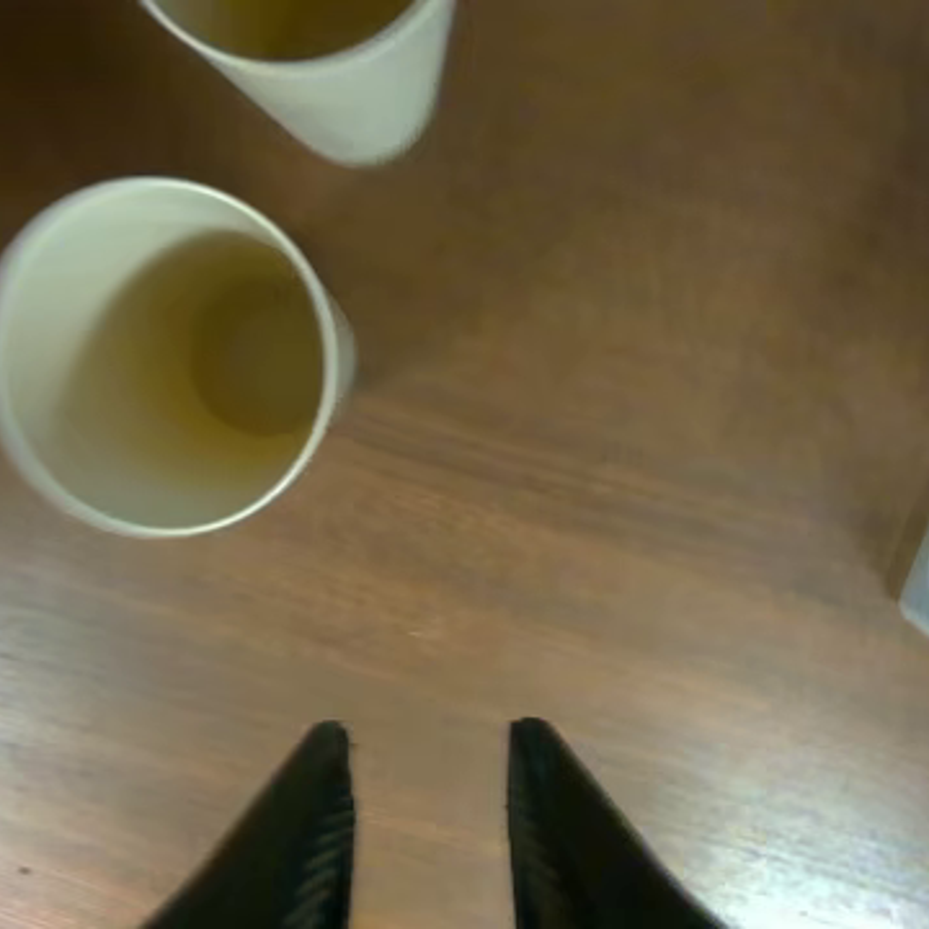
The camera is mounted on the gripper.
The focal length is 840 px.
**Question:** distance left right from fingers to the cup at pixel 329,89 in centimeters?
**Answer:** left 2.9

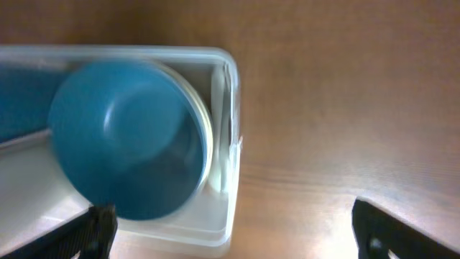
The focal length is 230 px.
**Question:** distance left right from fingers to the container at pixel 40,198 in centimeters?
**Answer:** left 18.6

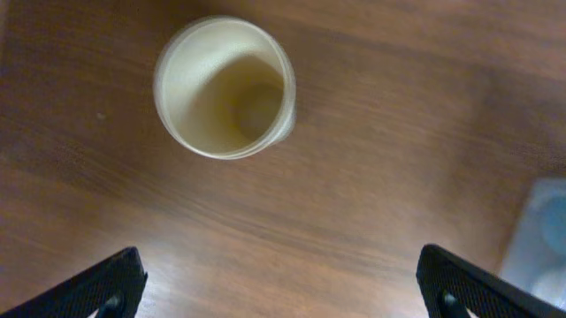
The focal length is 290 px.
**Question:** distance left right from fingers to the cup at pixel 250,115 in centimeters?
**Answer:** left 4.1

